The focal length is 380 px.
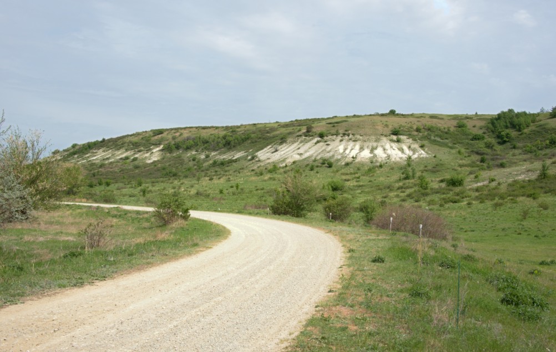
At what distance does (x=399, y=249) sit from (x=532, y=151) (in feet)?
238

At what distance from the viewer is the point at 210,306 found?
26.1 ft

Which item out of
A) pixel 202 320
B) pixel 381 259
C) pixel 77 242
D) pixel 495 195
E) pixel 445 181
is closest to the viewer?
pixel 202 320

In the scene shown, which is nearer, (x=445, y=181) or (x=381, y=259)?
(x=381, y=259)

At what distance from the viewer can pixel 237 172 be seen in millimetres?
74062

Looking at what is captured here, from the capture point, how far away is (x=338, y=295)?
916 centimetres

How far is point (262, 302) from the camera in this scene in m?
8.38

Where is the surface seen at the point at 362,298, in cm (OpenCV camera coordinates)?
(202, 291, 905)

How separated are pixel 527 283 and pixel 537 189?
112 ft

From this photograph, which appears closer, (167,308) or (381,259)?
(167,308)

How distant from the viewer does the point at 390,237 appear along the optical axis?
20281mm

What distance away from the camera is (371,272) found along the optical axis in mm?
11734

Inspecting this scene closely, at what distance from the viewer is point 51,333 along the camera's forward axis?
240 inches

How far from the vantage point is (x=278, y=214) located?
35281 millimetres

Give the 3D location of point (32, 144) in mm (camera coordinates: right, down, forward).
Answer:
(-16992, -2170, 26312)

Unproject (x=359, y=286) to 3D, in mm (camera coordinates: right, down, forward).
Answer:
(2166, 2915, 10062)

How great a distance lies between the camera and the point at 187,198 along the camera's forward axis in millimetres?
51062

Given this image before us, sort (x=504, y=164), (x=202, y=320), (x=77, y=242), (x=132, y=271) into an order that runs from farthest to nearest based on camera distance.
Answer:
(x=504, y=164)
(x=77, y=242)
(x=132, y=271)
(x=202, y=320)

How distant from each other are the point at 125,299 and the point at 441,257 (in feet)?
37.6

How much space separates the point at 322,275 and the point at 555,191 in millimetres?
38679

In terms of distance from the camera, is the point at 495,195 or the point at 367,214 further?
the point at 495,195

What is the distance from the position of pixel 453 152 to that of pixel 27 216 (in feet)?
244

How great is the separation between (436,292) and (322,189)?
1496 inches
